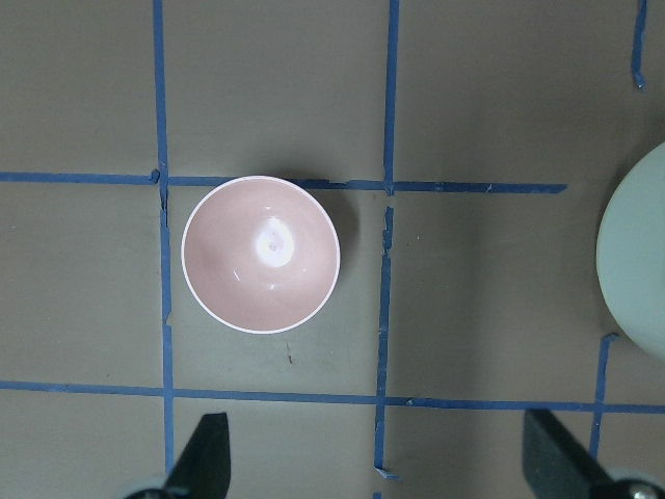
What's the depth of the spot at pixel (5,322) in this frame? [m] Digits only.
0.54
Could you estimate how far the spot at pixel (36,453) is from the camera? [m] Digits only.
0.56
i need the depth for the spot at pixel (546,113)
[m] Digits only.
0.49
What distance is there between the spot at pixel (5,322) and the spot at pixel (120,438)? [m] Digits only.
0.18
